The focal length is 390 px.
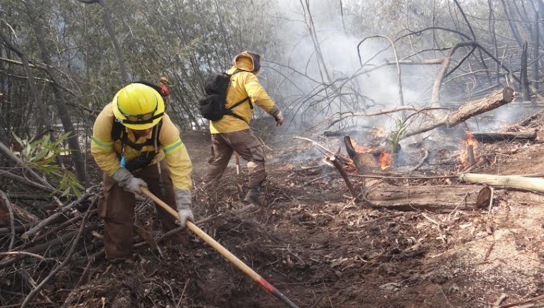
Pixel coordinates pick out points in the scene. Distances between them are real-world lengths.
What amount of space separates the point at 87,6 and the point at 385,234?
682 centimetres

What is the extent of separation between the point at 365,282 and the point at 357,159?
2575 mm

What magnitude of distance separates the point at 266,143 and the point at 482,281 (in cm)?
650

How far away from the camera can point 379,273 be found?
3.39 metres

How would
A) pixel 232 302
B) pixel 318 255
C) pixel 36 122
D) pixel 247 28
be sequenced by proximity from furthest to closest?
pixel 247 28, pixel 36 122, pixel 318 255, pixel 232 302

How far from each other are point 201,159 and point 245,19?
4.13 meters

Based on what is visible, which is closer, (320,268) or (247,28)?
(320,268)

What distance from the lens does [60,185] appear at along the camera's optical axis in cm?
334

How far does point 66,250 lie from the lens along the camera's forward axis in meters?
3.39

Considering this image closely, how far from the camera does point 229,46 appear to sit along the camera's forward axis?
993cm

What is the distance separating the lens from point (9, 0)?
5410mm

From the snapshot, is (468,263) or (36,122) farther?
(36,122)

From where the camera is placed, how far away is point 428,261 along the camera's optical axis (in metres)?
3.40

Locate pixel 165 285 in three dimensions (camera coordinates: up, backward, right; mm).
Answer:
(-1028, -3047, -834)

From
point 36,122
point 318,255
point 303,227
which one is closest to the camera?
point 318,255

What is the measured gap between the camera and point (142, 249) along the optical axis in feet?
11.6

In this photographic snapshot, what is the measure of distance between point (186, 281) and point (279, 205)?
2.25 metres

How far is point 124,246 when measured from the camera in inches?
132

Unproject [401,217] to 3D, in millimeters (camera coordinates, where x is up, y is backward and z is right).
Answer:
(-717, -4379, 1450)

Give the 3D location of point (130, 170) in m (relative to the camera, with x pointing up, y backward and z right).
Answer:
(-0.14, -3.42, -1.24)

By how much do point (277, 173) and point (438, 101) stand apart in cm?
332

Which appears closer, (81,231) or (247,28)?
(81,231)

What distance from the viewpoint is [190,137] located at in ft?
31.4
